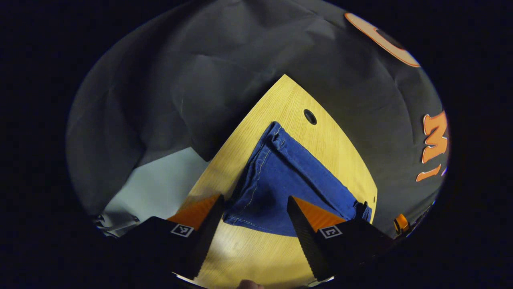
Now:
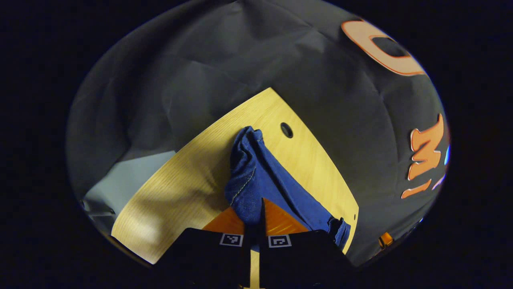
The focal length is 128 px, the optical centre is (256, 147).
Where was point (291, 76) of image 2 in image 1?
[306, 63]
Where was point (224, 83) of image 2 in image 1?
[236, 73]
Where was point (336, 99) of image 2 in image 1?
[353, 84]
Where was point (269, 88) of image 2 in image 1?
[285, 75]
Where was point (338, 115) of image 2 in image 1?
[356, 99]
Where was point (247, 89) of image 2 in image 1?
[261, 77]
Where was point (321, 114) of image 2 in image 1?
[340, 99]
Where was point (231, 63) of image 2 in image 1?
[241, 53]
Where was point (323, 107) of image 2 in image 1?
[341, 92]
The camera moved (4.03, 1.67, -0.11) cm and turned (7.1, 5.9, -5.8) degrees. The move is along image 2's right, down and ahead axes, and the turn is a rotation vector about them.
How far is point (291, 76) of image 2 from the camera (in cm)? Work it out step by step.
In image 1: (306, 63)
Lens distortion: too large to triangulate
Depth ~ 37.1 cm
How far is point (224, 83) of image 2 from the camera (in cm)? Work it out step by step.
In image 1: (236, 73)
Lens distortion: too large to triangulate
Depth ~ 47.4 cm
